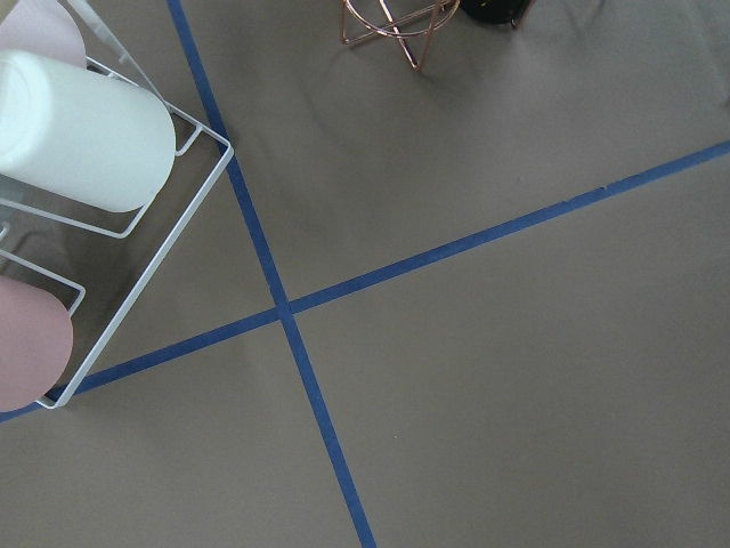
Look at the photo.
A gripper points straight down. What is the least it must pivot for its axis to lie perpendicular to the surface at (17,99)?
5°
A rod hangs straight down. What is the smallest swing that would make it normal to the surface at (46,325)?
78°
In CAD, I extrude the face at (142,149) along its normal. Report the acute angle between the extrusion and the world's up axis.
64°
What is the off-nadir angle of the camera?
7°
